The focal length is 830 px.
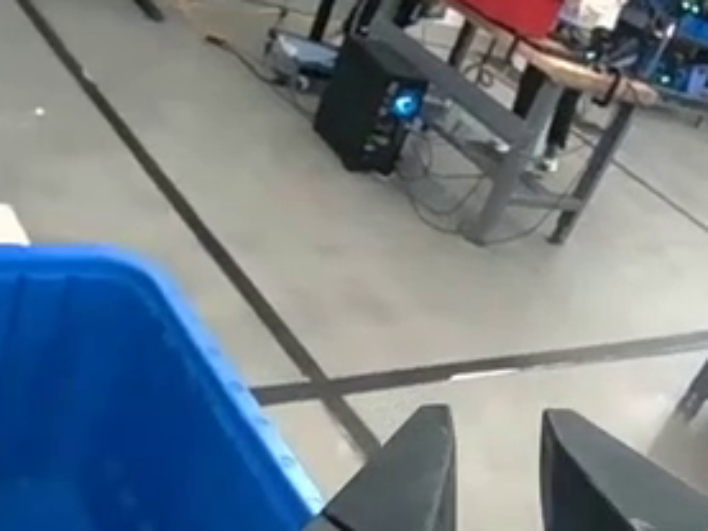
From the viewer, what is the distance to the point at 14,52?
3627 millimetres

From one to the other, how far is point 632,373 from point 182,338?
2.888 metres

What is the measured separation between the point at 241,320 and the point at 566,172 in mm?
2342

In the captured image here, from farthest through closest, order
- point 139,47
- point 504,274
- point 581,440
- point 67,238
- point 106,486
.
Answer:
point 139,47 → point 504,274 → point 67,238 → point 106,486 → point 581,440

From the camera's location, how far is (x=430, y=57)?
3.673 metres

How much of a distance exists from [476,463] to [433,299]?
853 mm

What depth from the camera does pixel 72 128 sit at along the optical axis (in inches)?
126.43

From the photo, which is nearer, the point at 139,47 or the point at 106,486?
the point at 106,486

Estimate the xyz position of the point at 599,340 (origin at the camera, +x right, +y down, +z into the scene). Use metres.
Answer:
(0.987, 0.302, 3.268)

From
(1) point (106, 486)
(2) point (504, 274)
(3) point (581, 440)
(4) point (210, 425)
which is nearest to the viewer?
(3) point (581, 440)

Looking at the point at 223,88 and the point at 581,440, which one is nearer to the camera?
the point at 581,440

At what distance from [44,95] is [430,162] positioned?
168.5 cm

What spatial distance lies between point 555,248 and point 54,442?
352.9 centimetres

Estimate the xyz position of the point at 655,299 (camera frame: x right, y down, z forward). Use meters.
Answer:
(1.440, 0.163, 3.860)

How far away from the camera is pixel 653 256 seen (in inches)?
170.69

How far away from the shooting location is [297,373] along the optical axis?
2.387 metres

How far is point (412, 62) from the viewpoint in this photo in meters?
3.723

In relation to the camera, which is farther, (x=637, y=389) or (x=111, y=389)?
(x=637, y=389)

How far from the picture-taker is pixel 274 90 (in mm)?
4397

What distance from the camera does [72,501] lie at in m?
0.645

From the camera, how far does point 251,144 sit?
12.102 ft

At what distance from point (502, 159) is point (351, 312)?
3.908ft

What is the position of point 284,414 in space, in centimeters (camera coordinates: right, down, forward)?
(-17.6, 39.3, 221.2)
